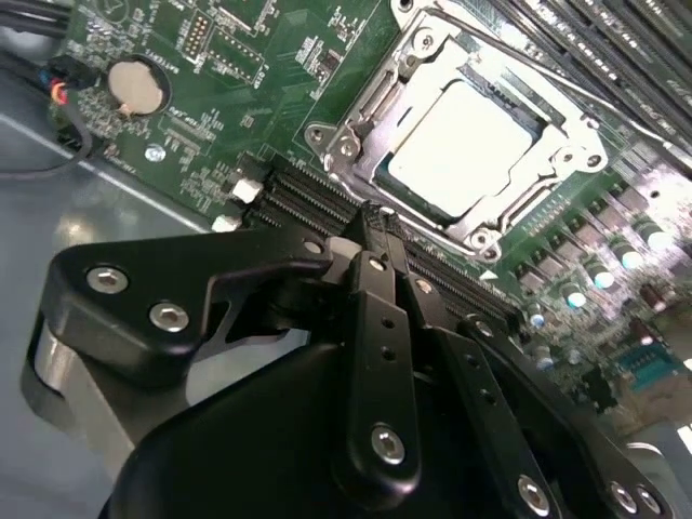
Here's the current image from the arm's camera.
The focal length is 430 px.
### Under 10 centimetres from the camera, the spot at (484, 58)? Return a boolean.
False

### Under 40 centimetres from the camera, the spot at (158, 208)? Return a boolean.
True

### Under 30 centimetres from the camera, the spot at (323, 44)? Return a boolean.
True

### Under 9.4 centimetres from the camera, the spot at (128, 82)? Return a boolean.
False

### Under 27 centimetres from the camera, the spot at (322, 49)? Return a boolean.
True

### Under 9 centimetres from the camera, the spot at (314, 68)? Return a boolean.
False

